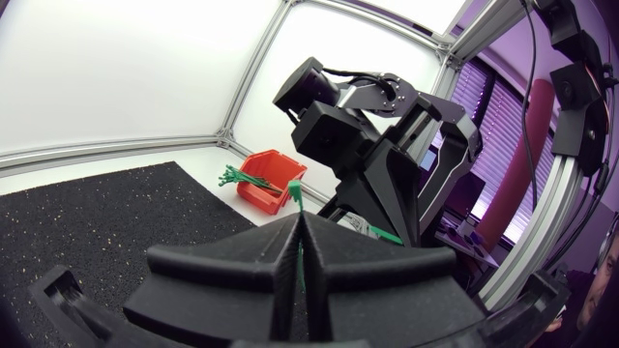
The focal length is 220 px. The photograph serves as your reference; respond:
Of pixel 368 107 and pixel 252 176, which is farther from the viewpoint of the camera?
pixel 252 176

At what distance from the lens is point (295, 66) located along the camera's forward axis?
2.755 feet

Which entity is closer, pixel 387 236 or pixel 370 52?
pixel 387 236

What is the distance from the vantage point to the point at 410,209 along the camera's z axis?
0.153 metres

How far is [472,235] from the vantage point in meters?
1.419

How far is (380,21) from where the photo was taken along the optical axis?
69.2 centimetres

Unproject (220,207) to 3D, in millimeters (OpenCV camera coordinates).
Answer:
(-198, 123, 507)

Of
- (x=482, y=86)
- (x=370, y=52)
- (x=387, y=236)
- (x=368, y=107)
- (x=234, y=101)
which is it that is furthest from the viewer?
(x=482, y=86)

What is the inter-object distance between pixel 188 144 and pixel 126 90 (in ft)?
1.111

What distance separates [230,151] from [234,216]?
481 millimetres

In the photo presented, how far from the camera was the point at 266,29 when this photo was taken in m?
0.828

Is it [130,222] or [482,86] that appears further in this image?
[482,86]

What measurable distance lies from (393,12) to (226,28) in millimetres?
604

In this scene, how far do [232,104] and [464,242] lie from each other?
1.821 meters

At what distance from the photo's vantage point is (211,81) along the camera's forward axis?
2.415 ft

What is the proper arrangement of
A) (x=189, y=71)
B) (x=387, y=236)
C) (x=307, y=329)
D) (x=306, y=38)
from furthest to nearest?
1. (x=306, y=38)
2. (x=189, y=71)
3. (x=307, y=329)
4. (x=387, y=236)

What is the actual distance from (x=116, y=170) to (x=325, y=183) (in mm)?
723

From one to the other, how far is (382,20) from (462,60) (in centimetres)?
34.1

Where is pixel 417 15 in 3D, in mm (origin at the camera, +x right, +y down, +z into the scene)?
(405, -491, 564)

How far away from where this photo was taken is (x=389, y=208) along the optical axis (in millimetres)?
144

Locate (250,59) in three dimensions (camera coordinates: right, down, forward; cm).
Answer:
(-21.6, -42.3, 86.1)

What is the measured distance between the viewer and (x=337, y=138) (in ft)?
0.624

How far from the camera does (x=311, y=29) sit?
2.621 feet
